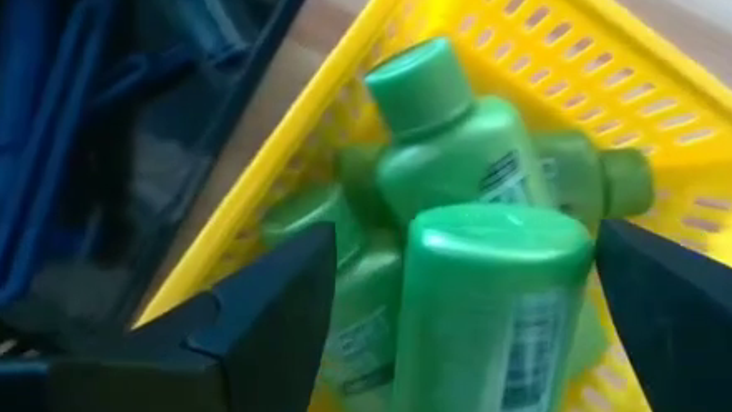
Which one's nearer to the gripper jaws — the green Pert bottle seen at 361,338 or the yellow basket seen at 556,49?
green Pert bottle

